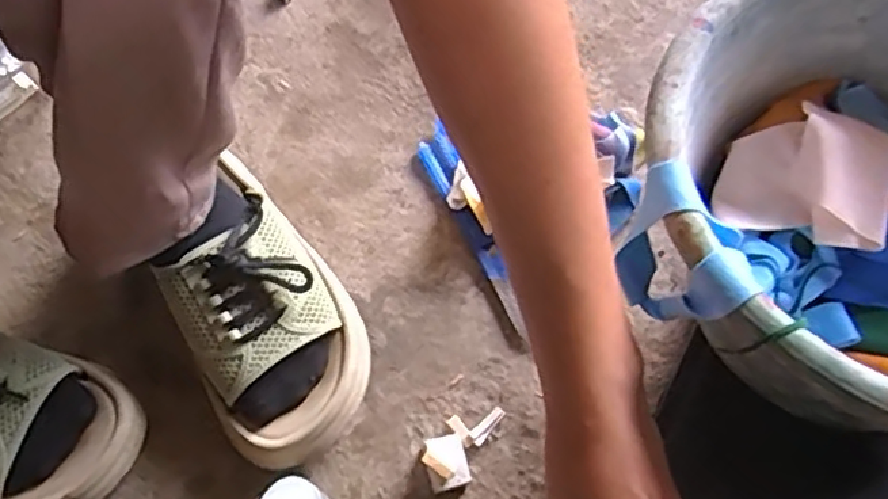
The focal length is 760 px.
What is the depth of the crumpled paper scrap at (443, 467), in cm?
47.0
